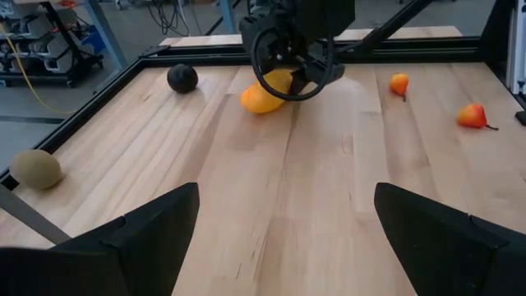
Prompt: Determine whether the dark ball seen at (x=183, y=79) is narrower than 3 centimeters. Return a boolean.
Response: false

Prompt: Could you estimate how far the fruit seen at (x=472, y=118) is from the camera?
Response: approx. 36 centimeters

